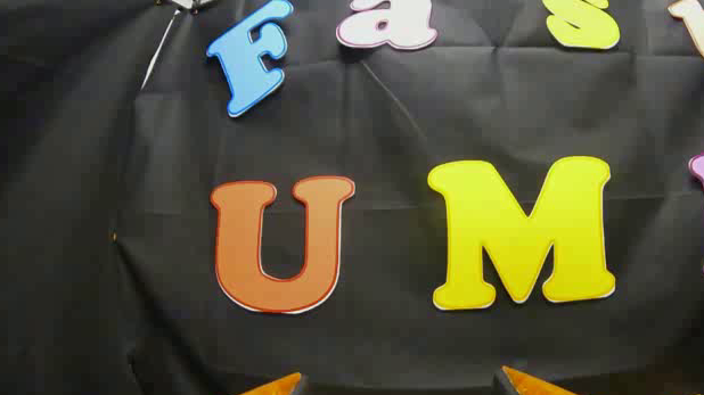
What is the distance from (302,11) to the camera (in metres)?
0.879

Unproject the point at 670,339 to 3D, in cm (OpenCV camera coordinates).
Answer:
(62.9, 31.9, 45.5)

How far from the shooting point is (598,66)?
662 millimetres

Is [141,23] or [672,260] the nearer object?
[672,260]

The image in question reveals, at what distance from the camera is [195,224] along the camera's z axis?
30.58 inches

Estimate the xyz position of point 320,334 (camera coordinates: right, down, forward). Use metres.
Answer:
(-0.070, 0.307, 0.674)

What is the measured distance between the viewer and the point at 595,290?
546 millimetres

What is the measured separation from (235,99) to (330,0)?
0.411 metres

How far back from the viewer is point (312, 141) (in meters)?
0.783

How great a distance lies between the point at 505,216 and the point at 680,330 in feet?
1.589

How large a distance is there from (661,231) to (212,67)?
1.170 metres

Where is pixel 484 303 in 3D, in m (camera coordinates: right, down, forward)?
(0.245, 0.225, 0.615)

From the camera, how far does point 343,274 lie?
0.687 metres

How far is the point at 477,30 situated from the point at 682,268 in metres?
0.781

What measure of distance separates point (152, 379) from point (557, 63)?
1334 millimetres

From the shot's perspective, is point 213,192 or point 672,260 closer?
point 672,260

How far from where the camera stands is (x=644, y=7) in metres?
0.651

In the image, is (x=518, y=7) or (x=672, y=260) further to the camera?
(x=518, y=7)

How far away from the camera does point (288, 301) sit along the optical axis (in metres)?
0.703

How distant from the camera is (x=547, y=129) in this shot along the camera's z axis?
2.182ft

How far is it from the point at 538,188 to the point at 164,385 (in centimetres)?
102.4
